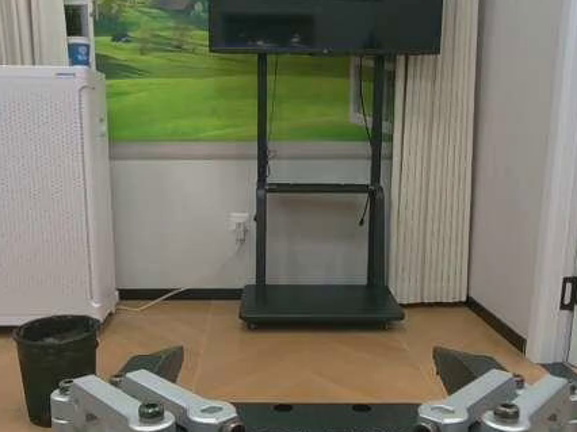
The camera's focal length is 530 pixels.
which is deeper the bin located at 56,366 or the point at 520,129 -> point at 520,129
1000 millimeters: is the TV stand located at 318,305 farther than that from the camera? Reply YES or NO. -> YES
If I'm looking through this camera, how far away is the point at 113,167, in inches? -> 97.0
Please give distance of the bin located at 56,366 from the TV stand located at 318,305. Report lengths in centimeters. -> 115.2
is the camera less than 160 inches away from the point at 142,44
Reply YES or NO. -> YES
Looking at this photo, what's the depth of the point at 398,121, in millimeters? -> 2384
